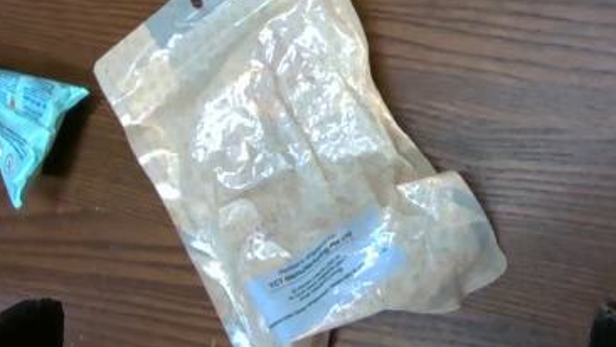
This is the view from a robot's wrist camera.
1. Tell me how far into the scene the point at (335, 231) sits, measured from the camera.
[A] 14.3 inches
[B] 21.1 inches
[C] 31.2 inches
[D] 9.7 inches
D
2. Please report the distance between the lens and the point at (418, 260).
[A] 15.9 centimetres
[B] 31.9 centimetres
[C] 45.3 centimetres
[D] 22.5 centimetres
D
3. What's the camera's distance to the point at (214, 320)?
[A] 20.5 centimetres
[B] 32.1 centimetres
B
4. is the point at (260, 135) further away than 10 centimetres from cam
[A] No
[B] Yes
B
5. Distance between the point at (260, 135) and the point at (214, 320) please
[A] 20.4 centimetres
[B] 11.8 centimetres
B
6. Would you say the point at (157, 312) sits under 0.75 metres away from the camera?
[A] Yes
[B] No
A
